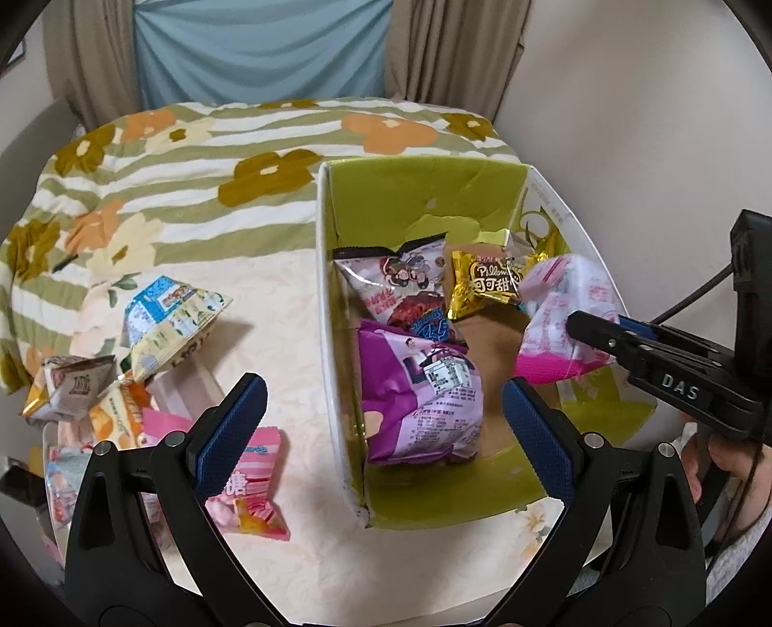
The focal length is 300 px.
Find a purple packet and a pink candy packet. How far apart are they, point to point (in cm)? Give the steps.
Purple packet: at (424, 400), depth ~ 18.9 cm
Pink candy packet: at (246, 492), depth ~ 18.3 cm
Gap in the image plane ~ 16.6 cm
Depth gap = 18.9 - 18.3 = 0.6 cm
Straight-line distance = sqrt(gap in the image plane**2 + depth gap**2) = sqrt(16.6**2 + 0.6**2) = 16.6 cm
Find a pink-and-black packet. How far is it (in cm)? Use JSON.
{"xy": [395, 284], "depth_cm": 25.0}
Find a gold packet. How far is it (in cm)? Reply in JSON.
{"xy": [487, 284], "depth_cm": 29.5}
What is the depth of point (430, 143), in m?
0.83
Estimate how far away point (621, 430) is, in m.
0.17
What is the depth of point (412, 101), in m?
1.11
